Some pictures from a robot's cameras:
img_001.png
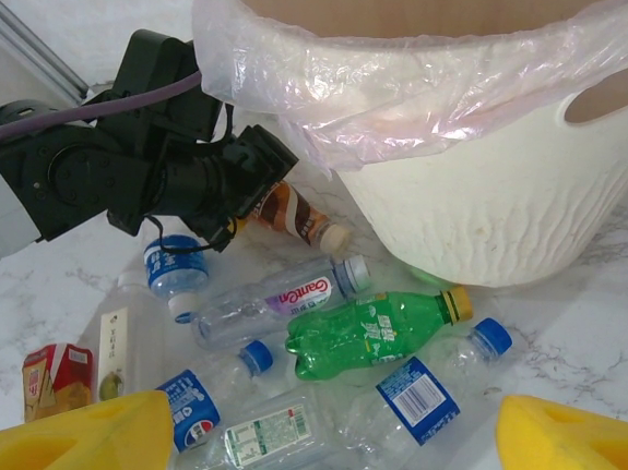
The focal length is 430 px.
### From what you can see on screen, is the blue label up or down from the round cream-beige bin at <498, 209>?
Down.

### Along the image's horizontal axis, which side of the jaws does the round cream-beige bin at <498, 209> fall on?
Right.

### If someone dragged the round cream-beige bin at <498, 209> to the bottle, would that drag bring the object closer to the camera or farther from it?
Farther.

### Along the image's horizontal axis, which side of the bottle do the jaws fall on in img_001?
Left.

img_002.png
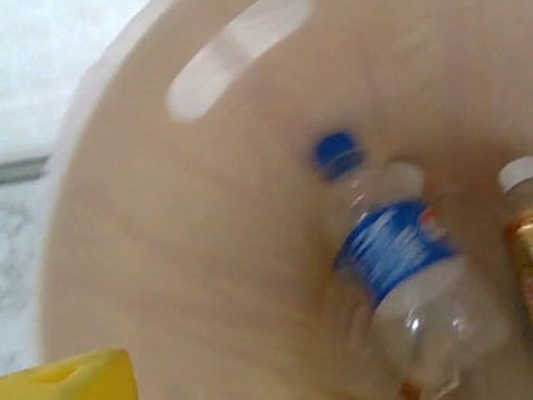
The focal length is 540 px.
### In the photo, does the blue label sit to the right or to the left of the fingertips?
Right.

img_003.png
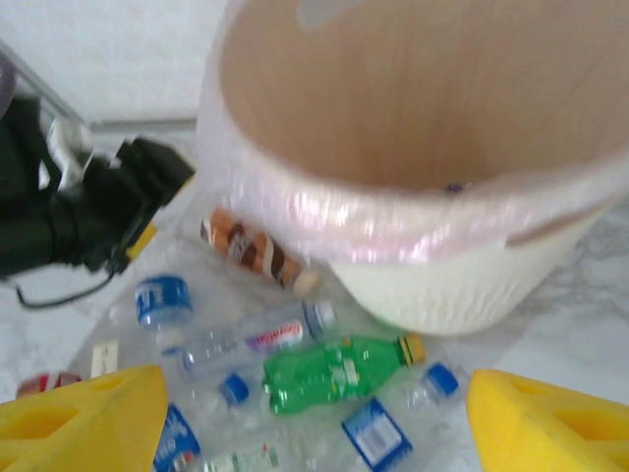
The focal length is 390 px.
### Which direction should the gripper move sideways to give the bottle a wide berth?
Left.

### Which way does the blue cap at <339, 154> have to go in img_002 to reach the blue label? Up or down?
Down.

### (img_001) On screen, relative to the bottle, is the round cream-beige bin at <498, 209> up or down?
Up.

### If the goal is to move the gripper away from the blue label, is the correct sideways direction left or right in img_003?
Left.

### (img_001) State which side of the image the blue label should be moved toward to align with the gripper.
Left.

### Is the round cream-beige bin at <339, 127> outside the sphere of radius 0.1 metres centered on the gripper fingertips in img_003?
Yes.

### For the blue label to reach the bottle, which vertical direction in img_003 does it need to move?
Up.

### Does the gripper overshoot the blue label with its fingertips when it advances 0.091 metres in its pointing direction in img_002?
No.

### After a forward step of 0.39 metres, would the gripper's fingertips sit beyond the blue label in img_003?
Yes.

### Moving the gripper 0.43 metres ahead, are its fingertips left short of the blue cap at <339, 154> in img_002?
No.

